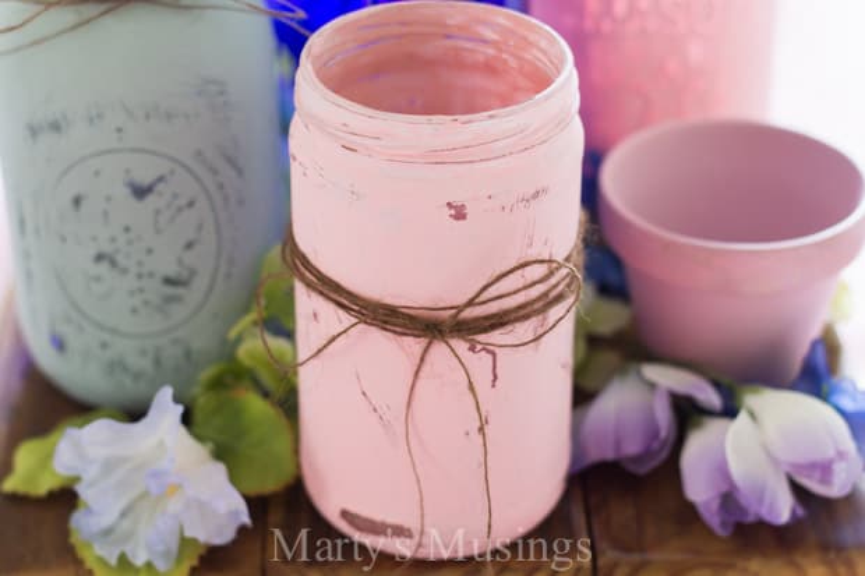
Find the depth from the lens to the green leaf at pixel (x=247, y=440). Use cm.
59.7 centimeters
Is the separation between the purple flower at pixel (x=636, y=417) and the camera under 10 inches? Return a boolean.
false
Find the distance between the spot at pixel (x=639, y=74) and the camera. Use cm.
63.9 centimeters
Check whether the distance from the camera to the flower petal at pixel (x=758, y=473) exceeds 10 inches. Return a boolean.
true
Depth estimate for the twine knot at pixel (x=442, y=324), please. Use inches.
20.8 inches
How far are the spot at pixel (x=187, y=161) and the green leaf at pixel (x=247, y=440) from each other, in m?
0.084 meters
